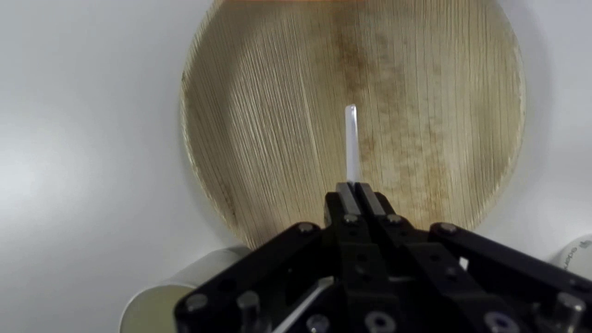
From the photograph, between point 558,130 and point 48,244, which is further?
point 48,244

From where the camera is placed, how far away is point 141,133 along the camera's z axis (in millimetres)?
278

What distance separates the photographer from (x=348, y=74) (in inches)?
9.97

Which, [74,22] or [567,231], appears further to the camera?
[74,22]

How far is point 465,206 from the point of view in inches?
9.15

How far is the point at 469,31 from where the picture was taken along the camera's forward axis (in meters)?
0.229

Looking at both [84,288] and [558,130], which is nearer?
[558,130]

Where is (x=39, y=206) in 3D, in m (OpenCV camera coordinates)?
(-0.234, 0.037, 0.294)

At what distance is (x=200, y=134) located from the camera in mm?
255

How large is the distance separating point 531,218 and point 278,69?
23.3cm

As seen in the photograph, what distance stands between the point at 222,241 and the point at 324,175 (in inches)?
4.20

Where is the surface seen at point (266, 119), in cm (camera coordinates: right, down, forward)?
(-2.1, -3.9, 26.3)

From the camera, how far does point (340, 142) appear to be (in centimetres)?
25.9

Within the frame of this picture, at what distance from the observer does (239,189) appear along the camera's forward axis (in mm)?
264

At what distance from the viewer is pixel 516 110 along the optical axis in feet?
0.726

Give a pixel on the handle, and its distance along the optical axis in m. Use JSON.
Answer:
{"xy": [352, 143], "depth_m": 0.176}

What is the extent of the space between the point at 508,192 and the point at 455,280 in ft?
0.677

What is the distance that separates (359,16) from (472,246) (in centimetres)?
20.0
